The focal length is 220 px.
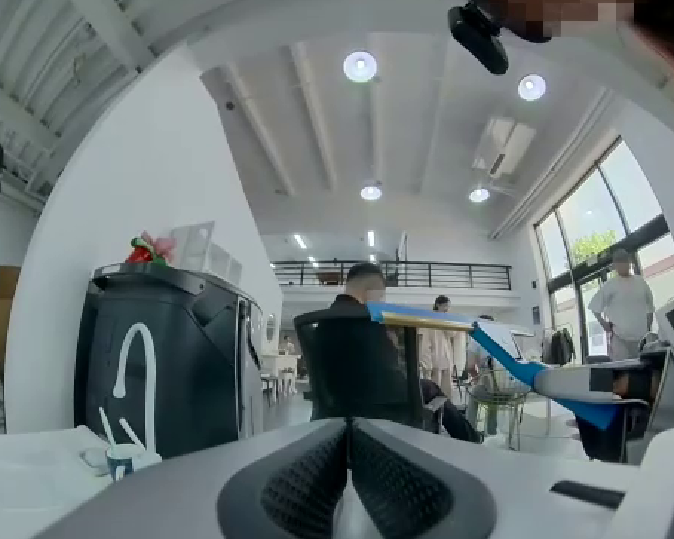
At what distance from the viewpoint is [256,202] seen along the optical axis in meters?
7.958

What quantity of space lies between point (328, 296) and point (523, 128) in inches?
273.59

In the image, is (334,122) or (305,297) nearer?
(334,122)

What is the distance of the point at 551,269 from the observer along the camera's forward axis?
5.025 metres

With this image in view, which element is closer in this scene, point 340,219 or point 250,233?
point 250,233

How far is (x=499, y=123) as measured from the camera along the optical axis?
4.193 m

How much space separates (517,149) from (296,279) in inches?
299.54

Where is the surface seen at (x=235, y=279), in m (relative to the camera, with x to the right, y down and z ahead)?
(-1.314, 0.108, 2.800)

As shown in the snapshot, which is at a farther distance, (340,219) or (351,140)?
(340,219)

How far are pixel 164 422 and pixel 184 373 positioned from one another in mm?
167

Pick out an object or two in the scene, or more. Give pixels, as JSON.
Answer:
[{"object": "squeegee", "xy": [530, 371]}]

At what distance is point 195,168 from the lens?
2.357 metres

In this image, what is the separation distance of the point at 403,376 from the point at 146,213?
7.805ft

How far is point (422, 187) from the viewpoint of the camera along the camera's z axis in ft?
23.595

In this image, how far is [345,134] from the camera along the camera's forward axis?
6.029m

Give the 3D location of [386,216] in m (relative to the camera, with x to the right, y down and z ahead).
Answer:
(1.644, -1.819, 7.496)

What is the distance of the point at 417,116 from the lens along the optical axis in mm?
5147

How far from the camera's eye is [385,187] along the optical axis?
7568 millimetres
